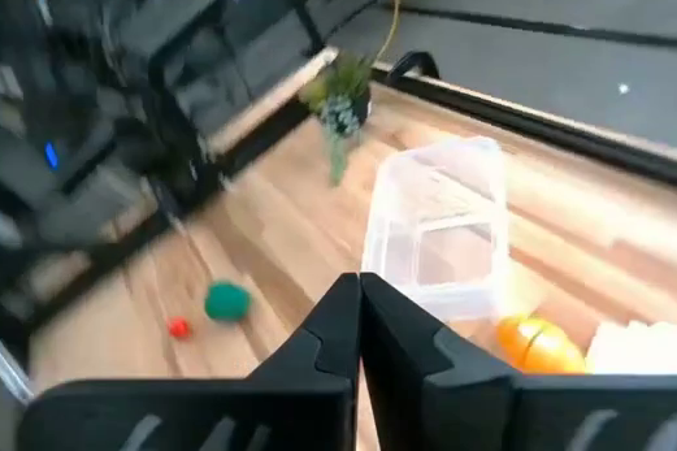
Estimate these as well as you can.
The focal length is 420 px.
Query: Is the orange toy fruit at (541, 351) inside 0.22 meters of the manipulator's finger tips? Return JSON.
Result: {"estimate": false}
